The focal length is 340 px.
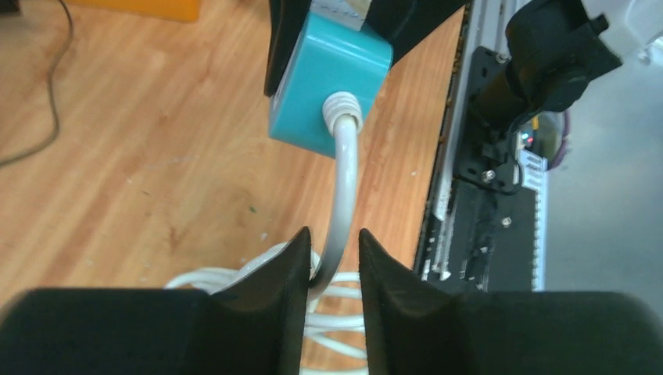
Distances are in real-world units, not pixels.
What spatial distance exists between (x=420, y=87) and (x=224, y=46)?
0.220 meters

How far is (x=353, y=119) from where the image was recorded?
4.48 inches

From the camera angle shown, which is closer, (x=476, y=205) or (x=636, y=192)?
(x=476, y=205)

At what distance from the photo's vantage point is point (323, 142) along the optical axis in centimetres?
12.8

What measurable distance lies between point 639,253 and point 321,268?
0.454 m

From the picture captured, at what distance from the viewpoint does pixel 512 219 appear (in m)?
0.357

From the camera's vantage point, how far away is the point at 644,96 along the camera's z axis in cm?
50.3

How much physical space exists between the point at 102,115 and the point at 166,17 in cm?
12.3

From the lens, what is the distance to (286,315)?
0.079 metres

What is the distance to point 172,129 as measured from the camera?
0.302 m

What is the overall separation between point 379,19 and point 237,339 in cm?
12.4

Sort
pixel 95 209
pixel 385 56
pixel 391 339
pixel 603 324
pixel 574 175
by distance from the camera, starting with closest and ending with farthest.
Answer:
pixel 603 324 < pixel 391 339 < pixel 385 56 < pixel 95 209 < pixel 574 175

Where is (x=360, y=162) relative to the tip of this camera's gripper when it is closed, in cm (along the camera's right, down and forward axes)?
(2.4, -4.7, 19.0)

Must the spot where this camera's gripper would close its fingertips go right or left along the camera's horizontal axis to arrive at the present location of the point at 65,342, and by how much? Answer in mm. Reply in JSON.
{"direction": "left", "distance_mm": 25}

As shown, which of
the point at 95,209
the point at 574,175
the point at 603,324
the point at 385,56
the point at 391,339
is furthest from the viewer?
the point at 574,175

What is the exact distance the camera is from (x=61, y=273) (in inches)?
9.58

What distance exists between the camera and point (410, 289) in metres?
0.082

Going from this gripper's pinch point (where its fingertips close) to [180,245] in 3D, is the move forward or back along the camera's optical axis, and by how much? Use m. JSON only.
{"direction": "forward", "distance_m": 0.121}

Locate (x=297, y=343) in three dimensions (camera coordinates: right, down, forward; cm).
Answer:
(-1.2, 4.5, 10.0)

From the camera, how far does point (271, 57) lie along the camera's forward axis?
0.430ft

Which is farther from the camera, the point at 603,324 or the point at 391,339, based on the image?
the point at 391,339

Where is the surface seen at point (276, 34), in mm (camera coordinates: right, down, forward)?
(-23, -58, 125)

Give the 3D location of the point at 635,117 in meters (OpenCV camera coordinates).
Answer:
(0.428, -0.106, 0.480)

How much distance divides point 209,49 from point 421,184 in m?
0.255

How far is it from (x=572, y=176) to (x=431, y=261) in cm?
23.0

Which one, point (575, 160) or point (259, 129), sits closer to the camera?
point (259, 129)

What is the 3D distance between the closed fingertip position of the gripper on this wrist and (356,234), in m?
0.165
